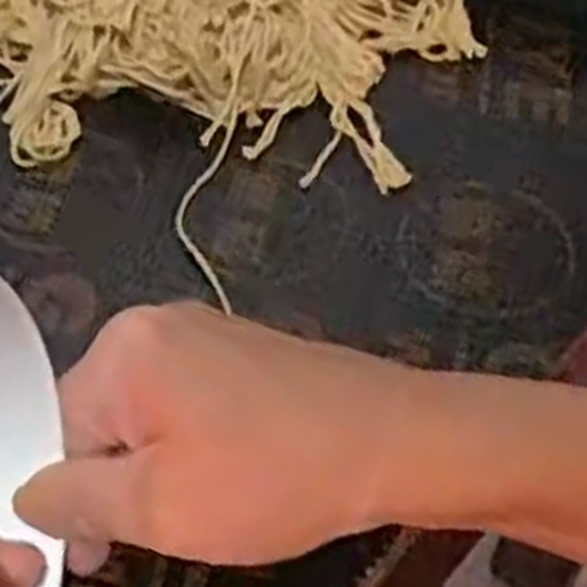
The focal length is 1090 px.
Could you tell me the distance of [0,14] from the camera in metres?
0.45

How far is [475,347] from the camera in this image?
1.255 ft

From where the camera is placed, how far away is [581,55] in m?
0.47

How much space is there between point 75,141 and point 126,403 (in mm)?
174

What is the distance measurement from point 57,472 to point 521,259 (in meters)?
0.19

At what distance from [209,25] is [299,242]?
0.317ft

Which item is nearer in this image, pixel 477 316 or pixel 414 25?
pixel 477 316

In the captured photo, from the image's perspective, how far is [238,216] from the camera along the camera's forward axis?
0.41 meters

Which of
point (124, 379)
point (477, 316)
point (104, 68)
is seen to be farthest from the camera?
point (104, 68)

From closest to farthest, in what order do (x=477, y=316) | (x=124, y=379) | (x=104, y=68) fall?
(x=124, y=379)
(x=477, y=316)
(x=104, y=68)

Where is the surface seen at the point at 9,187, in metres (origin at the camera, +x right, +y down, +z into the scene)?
(-0.111, -0.041, 0.417)

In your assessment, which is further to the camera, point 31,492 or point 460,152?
point 460,152

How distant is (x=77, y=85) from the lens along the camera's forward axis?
1.433 ft

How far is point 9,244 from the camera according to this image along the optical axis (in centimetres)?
39.9

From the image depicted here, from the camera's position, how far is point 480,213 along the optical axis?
41.6 centimetres

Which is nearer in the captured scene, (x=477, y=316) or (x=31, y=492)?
(x=31, y=492)

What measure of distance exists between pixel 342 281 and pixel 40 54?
162 mm

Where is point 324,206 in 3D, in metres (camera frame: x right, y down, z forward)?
(0.012, -0.034, 0.417)

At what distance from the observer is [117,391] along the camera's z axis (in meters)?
0.29

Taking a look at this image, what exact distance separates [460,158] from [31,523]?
0.22 meters

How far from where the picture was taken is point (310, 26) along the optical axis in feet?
1.46

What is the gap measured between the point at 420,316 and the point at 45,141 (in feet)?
0.54

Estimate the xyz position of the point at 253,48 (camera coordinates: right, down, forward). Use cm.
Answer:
(-1.6, -9.8, 42.9)
